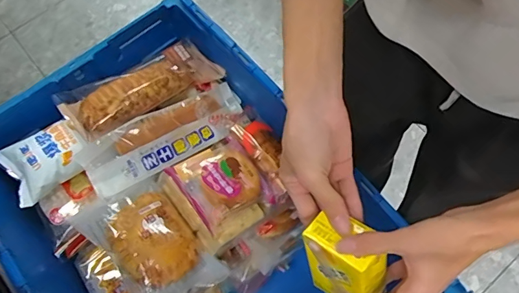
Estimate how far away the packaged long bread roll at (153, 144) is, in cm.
64.8
